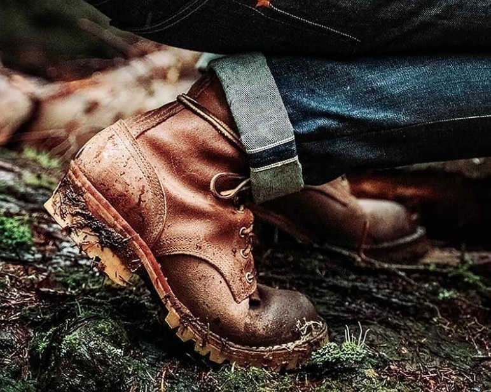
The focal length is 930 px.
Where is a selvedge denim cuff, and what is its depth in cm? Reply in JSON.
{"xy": [261, 124], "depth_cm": 86.7}
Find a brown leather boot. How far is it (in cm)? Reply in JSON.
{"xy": [186, 229], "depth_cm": 88.1}
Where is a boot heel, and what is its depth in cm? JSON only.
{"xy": [91, 226], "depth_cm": 86.0}
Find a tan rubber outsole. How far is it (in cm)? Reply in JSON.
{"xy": [138, 256], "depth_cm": 86.0}
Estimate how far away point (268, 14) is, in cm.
84.9
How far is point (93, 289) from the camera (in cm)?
100.7
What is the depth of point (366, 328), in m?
0.985
